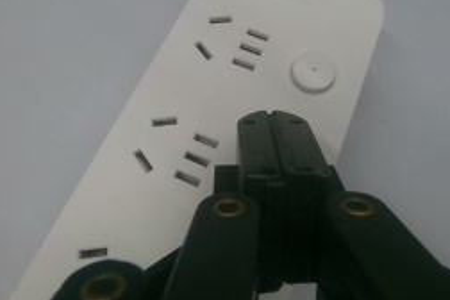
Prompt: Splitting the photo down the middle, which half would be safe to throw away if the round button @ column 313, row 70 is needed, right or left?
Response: left

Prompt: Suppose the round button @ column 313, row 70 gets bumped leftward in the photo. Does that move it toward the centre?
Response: yes

